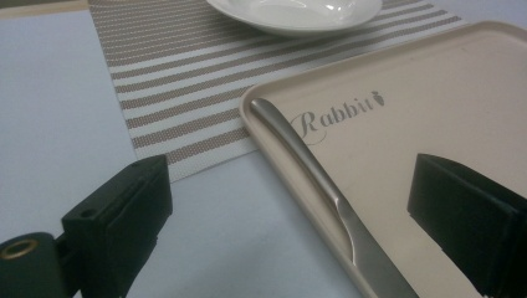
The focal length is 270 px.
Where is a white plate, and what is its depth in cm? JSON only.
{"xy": [287, 18], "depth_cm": 33.0}
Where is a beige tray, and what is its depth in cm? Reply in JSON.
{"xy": [446, 78], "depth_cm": 26.7}
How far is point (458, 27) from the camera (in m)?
0.32
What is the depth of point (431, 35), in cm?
30.7
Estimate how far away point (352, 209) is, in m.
0.17
